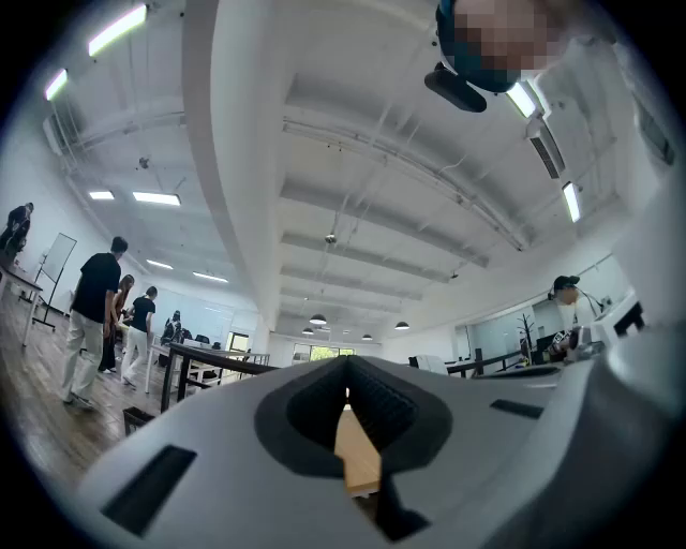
- estimated depth of point column 435, row 271: 4.53 meters.
- nearer to lens (point column 302, row 216 / point column 237, row 264): Point column 237, row 264.
- point column 449, row 233 observed depth: 3.11 meters.
- point column 315, row 161 depth from viewpoint: 2.09 meters.
